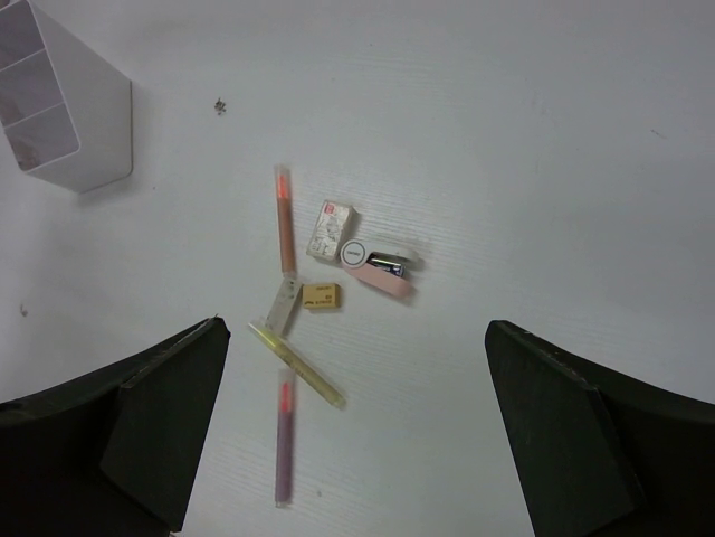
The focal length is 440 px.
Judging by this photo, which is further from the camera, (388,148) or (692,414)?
(388,148)

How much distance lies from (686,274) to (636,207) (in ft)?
0.200

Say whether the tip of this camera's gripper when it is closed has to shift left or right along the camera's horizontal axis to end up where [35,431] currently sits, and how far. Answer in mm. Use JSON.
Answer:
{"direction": "left", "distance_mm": 45}

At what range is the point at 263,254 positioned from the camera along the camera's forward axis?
1.459 ft

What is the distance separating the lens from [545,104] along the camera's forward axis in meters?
0.381

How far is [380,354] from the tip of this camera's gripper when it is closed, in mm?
242

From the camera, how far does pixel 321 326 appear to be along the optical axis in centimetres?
40.7

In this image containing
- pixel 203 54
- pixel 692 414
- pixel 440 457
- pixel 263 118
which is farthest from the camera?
pixel 203 54

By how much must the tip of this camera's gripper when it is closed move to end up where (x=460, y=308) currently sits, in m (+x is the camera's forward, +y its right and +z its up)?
(0.220, 0.090, -0.014)

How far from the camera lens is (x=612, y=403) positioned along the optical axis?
77 millimetres

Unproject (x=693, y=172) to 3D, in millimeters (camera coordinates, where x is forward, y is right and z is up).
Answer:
(333, 260, 72)

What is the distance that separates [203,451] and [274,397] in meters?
0.091

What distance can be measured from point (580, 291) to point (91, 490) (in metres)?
0.348

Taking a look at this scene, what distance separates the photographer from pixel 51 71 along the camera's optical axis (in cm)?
47.7

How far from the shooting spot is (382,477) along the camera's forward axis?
36.2 cm

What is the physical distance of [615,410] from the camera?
0.075 metres

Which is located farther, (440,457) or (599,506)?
(440,457)

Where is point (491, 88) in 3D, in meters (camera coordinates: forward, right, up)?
(0.400, 0.126, 0.162)

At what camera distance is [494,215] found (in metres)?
0.376

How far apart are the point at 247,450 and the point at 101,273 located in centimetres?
27.8

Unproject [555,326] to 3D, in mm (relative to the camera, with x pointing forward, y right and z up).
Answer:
(342, 158, -46)

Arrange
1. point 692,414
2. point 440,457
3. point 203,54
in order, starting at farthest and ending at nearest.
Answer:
point 203,54 → point 440,457 → point 692,414

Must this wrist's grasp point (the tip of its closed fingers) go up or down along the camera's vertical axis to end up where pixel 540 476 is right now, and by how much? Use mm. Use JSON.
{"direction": "down", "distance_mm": 29}

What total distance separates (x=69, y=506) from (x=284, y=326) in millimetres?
350

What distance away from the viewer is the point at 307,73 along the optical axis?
0.473 m

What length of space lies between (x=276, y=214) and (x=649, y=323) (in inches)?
13.27

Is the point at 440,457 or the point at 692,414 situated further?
the point at 440,457
